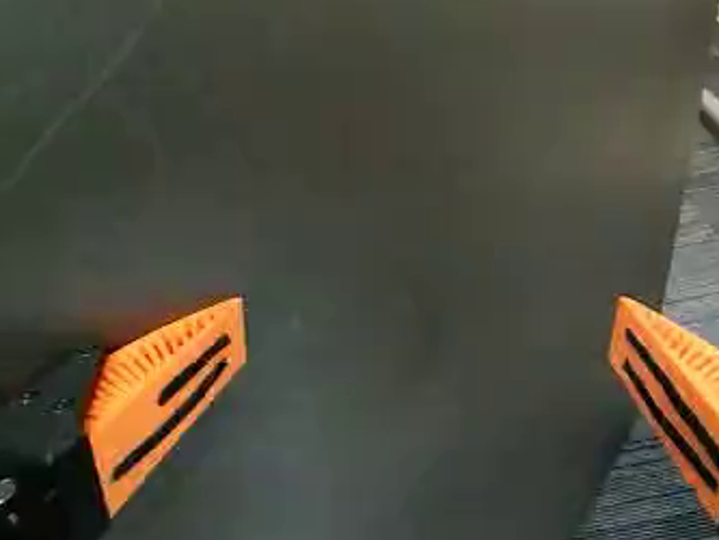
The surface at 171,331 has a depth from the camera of 167 millimeters.
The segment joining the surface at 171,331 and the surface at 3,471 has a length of 56 millimeters.
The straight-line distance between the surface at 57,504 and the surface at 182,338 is 55 millimeters.
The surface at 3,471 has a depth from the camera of 119 millimeters.
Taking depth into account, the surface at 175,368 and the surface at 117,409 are 25 millimeters apart.
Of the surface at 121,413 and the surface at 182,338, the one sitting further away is the surface at 182,338.
